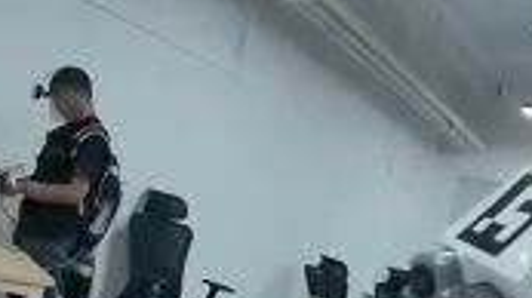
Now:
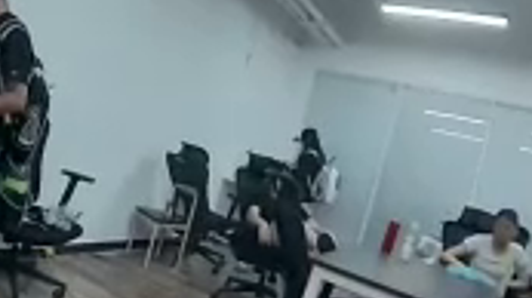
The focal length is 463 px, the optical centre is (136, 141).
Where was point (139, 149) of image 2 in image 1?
[278, 260]
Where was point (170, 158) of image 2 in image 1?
[309, 270]
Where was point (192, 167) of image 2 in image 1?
[330, 280]
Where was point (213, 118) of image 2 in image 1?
[354, 231]
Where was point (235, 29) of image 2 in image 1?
[373, 141]
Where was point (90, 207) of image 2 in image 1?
out of view
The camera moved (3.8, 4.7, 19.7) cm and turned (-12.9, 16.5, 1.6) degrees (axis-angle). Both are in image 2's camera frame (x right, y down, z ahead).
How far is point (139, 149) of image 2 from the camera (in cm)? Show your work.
In image 1: (278, 260)
Lens distortion: small
Without the rotation = (278, 260) rotated by (12.9, -16.5, -1.6) degrees = (139, 148)
Shift in y = 148 - 149 = -1 px, too small to triangulate
Estimated depth ≈ 383.7 cm
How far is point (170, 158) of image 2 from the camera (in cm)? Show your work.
In image 1: (309, 270)
Lens distortion: too large to triangulate
Estimated depth ≈ 397.6 cm
